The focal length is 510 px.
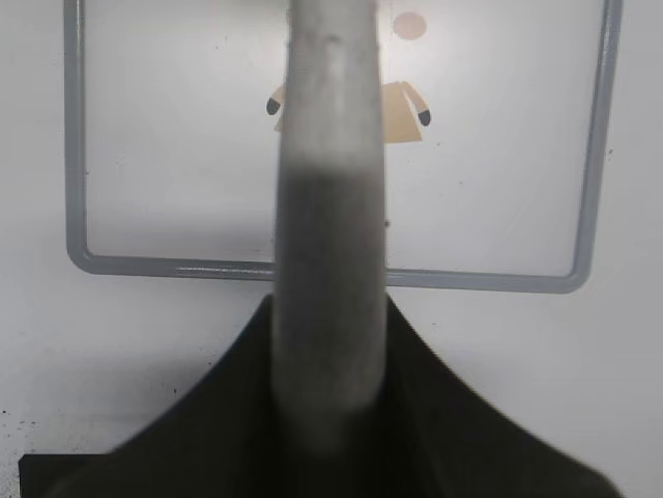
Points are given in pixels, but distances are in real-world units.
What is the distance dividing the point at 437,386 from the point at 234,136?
0.516 feet

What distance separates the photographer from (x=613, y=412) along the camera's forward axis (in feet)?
0.791

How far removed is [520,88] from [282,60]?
100mm

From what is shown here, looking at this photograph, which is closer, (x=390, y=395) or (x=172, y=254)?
(x=390, y=395)

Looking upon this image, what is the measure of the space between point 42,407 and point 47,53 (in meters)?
0.154

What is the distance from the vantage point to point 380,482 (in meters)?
0.090

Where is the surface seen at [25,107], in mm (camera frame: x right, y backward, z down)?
(-127, -211, -50)

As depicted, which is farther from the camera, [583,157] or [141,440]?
[583,157]

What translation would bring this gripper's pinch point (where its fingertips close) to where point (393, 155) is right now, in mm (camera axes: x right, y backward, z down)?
(27, -95, -57)

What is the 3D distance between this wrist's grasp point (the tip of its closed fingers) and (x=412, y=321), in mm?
119

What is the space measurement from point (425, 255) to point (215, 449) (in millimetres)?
169

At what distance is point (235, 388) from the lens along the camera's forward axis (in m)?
0.080

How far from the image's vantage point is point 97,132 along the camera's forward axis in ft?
0.688

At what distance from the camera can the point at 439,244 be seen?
0.223 metres

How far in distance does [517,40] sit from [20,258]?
9.05 inches

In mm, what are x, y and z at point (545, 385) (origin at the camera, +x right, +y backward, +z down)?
(99, -238, 72)

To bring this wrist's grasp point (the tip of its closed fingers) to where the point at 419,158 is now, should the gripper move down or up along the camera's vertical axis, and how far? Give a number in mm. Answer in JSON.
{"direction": "up", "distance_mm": 56}

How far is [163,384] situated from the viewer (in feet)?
0.762

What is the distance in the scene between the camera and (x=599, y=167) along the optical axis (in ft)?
0.728

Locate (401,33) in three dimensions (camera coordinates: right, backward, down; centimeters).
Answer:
(2.8, -21.0, -8.0)

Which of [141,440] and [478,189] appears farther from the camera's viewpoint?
[478,189]

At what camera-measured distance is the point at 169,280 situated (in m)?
0.226

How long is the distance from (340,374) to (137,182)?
16.9 cm

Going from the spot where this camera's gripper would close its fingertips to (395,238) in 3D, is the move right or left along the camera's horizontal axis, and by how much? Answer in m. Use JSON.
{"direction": "right", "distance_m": 0.028}

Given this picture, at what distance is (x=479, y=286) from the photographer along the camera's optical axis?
227mm
